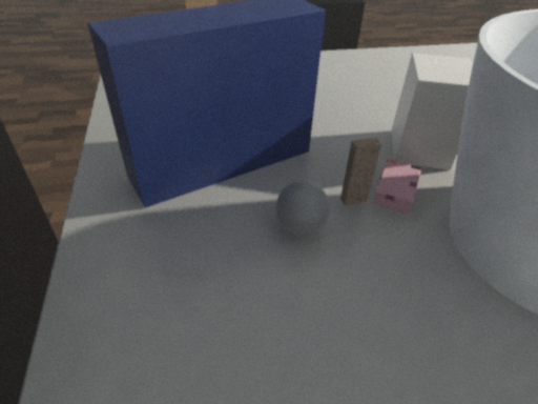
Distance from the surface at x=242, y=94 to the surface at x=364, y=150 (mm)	108
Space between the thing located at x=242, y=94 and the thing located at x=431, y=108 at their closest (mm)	85
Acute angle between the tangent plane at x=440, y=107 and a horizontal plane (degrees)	90
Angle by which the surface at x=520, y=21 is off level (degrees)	83
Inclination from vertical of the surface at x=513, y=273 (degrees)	12
